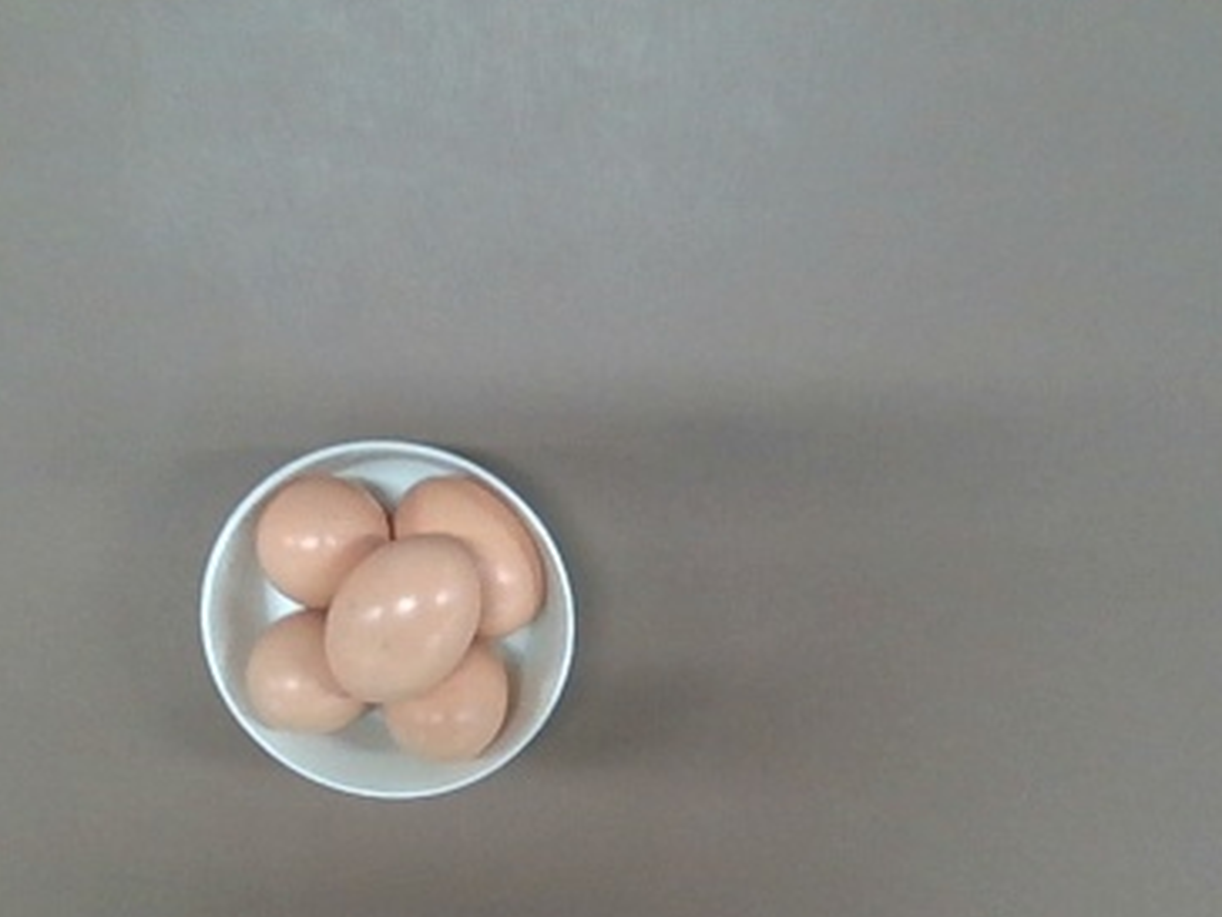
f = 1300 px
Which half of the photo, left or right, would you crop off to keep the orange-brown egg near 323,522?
Right
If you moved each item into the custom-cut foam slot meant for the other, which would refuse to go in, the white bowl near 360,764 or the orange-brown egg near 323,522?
The white bowl
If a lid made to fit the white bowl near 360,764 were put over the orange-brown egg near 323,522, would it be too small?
No
